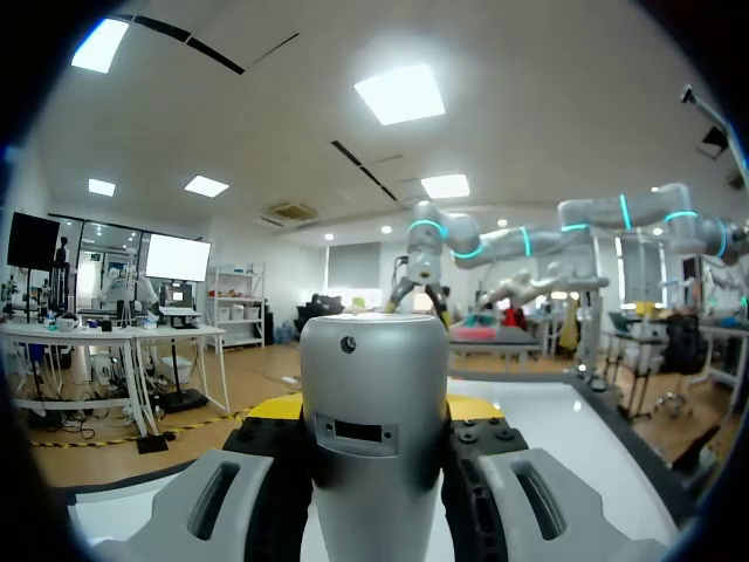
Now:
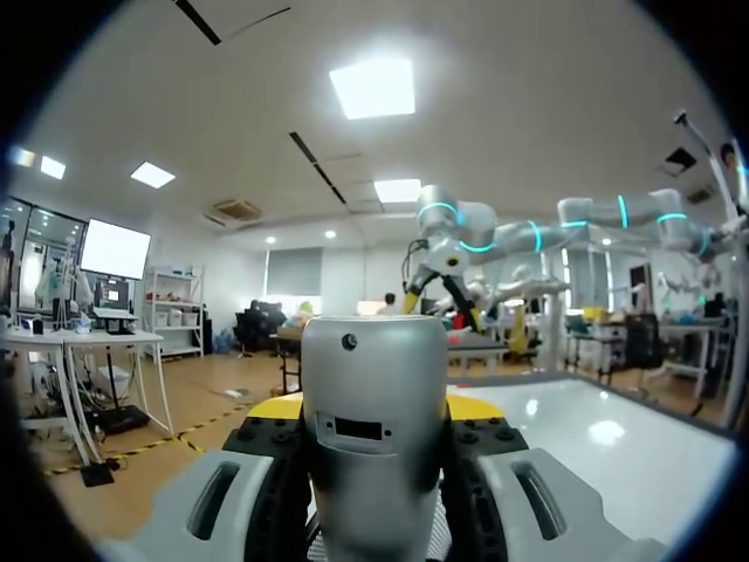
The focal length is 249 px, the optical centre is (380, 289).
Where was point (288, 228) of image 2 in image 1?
[345, 225]
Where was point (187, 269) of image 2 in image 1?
[248, 268]
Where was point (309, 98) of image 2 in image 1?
[342, 110]
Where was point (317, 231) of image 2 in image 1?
[373, 227]
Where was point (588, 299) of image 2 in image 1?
[639, 293]
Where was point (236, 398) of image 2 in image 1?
[292, 384]
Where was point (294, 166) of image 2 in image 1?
[341, 170]
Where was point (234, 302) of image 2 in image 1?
[296, 296]
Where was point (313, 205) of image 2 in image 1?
[365, 203]
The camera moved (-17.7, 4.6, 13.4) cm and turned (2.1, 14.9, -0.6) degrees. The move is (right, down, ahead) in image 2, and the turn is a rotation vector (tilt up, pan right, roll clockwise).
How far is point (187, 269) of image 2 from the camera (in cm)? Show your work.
Same point in image 1: (248, 268)
Lens distortion: too large to triangulate
Depth ≈ 371.9 cm
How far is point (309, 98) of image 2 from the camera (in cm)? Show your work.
Same point in image 1: (342, 110)
Lens distortion: too large to triangulate
Depth ≈ 154.9 cm
